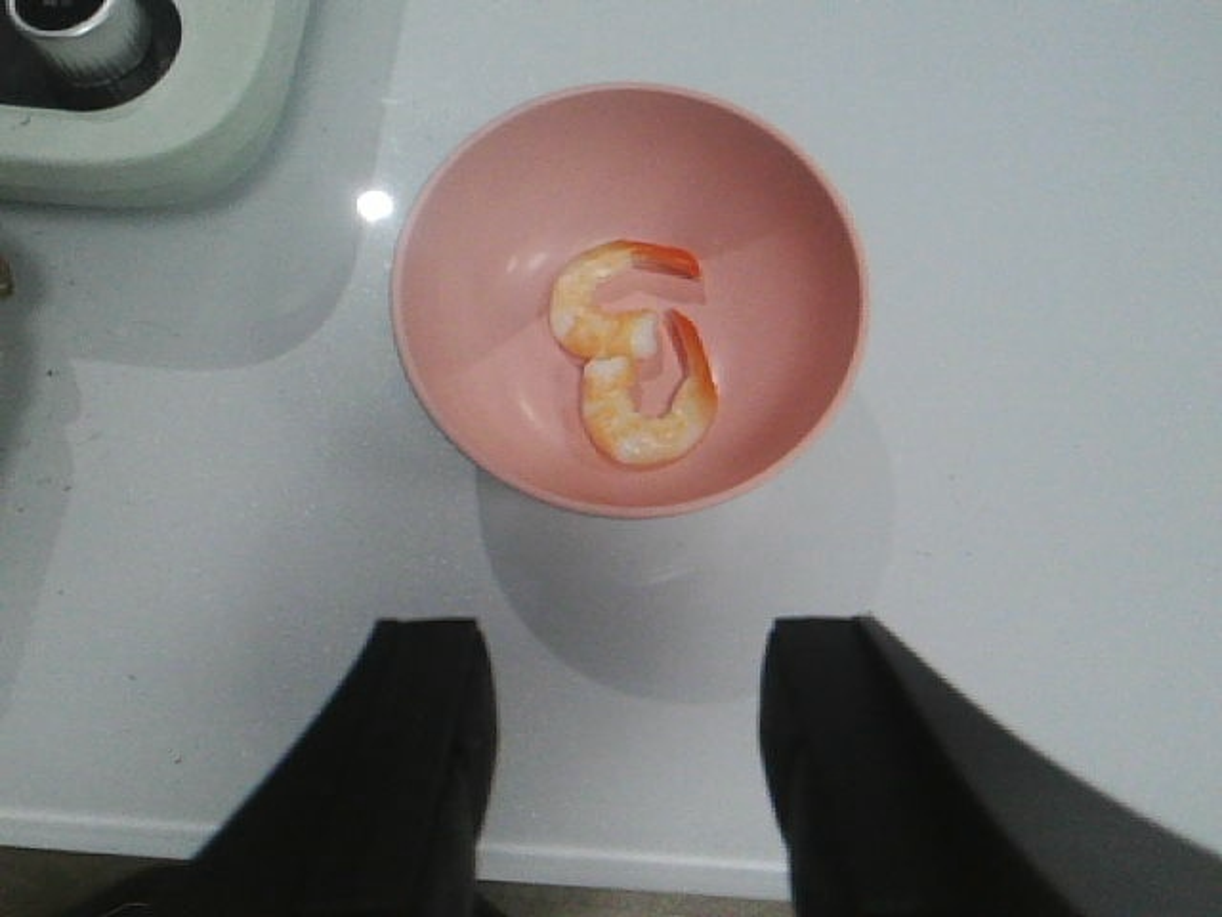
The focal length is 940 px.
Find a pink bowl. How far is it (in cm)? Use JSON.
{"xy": [587, 167], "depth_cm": 30.4}
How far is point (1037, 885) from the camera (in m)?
0.065
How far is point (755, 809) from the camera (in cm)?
28.1
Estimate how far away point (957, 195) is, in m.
0.350
